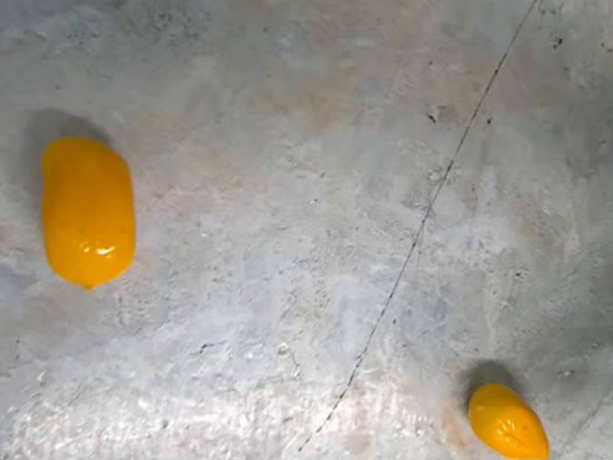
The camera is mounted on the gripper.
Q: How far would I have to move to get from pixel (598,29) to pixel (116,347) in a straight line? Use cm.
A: ~22.4 centimetres
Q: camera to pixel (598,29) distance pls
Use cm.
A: It's 24.6 centimetres away.
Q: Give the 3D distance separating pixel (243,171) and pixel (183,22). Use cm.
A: That's roughly 4.8 centimetres.
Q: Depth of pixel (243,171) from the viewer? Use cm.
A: It's 21.3 centimetres away.
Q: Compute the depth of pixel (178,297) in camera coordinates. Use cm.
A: Around 21.3 centimetres.
